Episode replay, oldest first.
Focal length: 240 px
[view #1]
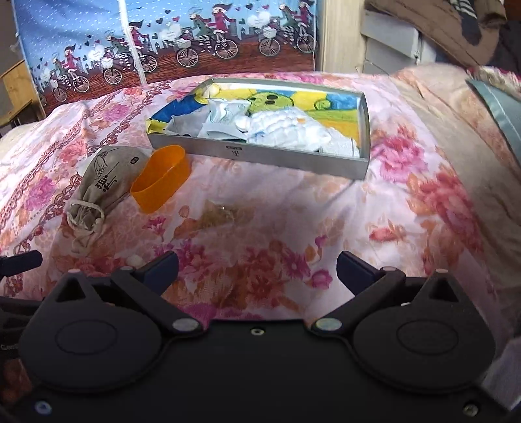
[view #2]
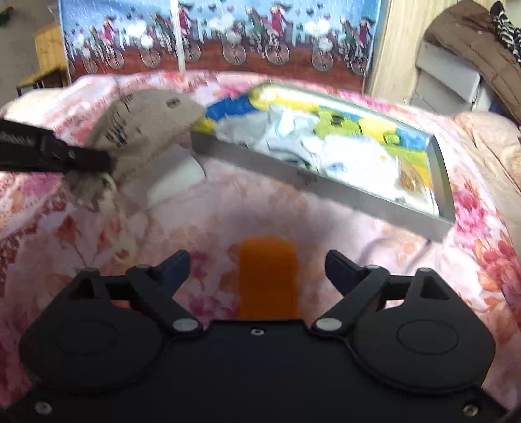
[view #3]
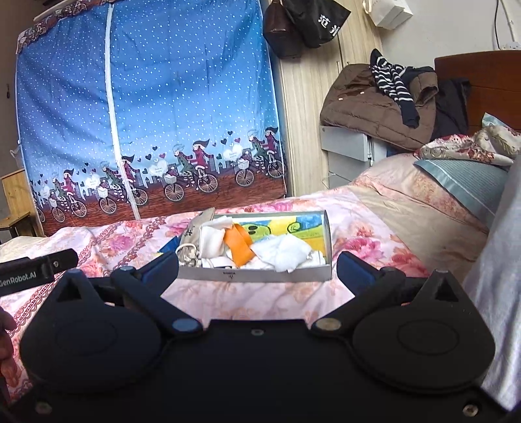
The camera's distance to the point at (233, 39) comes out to 97.5 cm.
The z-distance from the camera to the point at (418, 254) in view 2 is 20.9 cm.
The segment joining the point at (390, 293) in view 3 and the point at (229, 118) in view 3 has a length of 112.4 cm.
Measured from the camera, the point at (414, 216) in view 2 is 21.4 cm away.
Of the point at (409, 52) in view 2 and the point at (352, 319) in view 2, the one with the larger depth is the point at (409, 52) in view 2.
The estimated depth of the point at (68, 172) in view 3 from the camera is 95.5 cm.
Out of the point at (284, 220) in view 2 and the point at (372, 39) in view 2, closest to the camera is the point at (284, 220) in view 2.
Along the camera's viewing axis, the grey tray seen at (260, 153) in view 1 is 32.0 cm out.
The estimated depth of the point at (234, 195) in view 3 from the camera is 118.7 cm.
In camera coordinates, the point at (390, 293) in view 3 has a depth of 7.2 cm.
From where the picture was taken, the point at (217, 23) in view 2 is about 71.4 cm away.
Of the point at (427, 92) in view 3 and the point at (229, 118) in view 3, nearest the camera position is the point at (427, 92) in view 3.
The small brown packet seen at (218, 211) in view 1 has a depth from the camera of 28.5 cm.
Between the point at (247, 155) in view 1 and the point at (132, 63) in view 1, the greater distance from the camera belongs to the point at (132, 63) in view 1.
